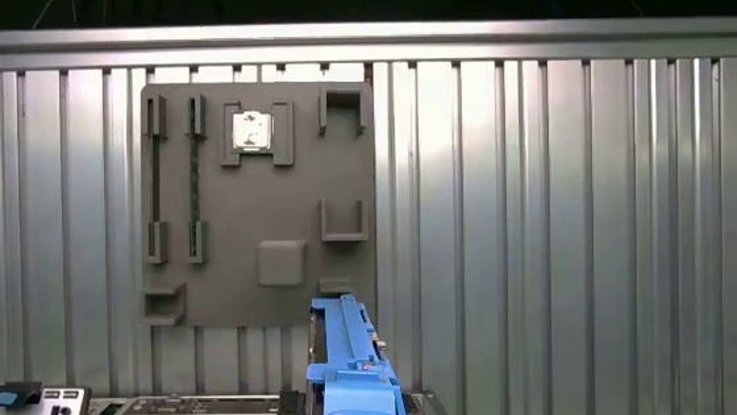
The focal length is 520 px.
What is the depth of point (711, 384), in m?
0.476
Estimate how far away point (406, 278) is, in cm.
47.6
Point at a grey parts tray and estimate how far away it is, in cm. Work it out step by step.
Pixel: (258, 185)
Edge pixels: (256, 84), (259, 324)
Size in pixels = √((259 - 256)² + (324 - 84)²) = 240 px
Actual size ≈ 21.5 cm
Depth = focal length · actual size / size in pixels = 520 · 21.5 / 240 = 46.6 cm
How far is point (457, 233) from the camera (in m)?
0.476
